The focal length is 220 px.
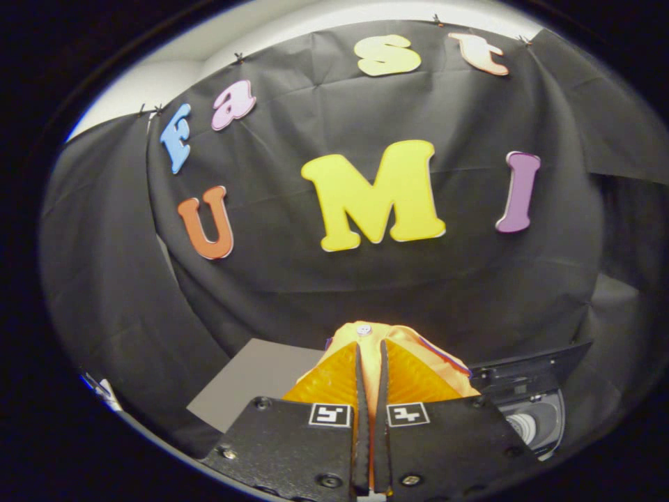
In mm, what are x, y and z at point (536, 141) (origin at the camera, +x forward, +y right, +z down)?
(359, 555, -377)

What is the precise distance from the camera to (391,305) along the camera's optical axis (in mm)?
716

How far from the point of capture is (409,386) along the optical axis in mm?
81

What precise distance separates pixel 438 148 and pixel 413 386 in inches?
23.30

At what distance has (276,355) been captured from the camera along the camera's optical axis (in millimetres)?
431

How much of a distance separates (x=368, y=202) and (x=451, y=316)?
0.532 metres

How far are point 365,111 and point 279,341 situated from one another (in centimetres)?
105.9

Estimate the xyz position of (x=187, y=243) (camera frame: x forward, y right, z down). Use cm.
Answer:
(87.0, -69.2, -4.0)

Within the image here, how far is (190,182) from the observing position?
74.7cm

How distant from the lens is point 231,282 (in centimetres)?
87.4

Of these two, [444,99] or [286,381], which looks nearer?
[286,381]

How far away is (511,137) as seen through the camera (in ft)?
1.278

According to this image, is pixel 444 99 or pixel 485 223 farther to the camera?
pixel 485 223

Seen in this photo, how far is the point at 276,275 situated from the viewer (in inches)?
30.75

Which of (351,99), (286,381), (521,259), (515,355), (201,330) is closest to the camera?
(286,381)

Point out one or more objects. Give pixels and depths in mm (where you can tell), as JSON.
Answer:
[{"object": "grey panel", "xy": [256, 380], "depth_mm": 355}, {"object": "yellow garment", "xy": [368, 341], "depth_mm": 133}, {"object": "washer", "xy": [535, 411]}]

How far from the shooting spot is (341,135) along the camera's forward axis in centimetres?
53.2

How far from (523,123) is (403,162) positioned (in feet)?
1.352
